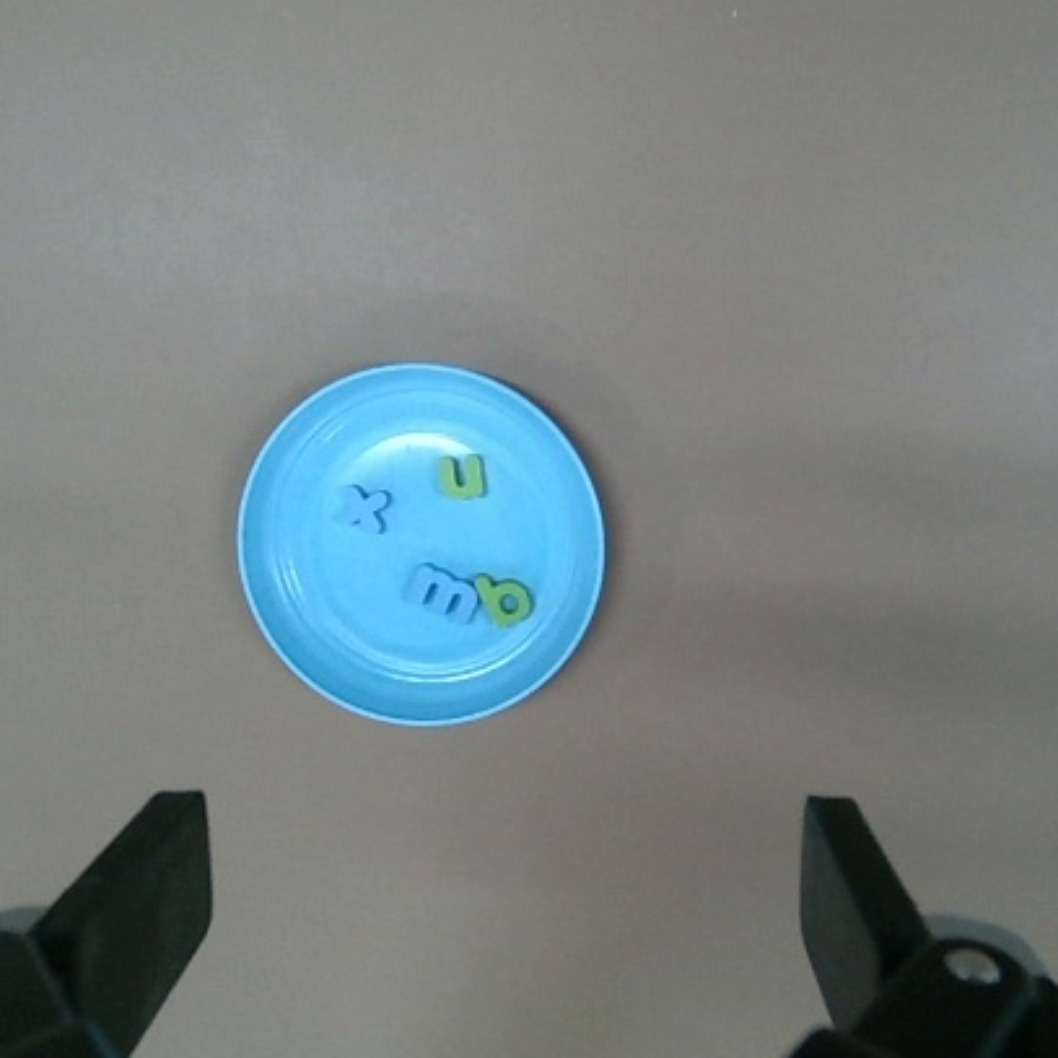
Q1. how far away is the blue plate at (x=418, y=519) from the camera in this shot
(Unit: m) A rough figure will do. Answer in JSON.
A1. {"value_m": 0.56}

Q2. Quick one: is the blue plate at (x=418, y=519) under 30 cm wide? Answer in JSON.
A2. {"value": true}

